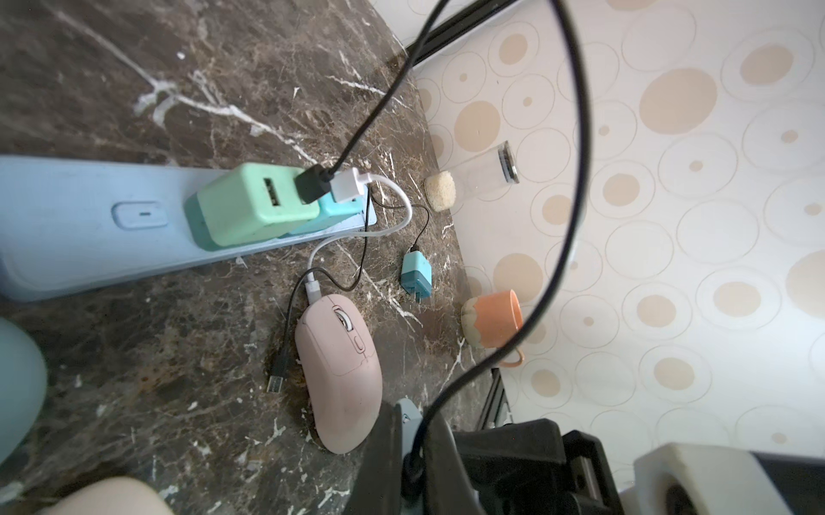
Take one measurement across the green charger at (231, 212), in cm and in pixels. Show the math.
True size ≈ 5.2 cm
Edge pixels: (192, 230), (295, 185)
Apparent size = √((295 − 192)² + (230 − 185)²) = 112 px
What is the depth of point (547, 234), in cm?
61.7
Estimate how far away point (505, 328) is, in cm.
48.2
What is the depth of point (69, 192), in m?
0.105
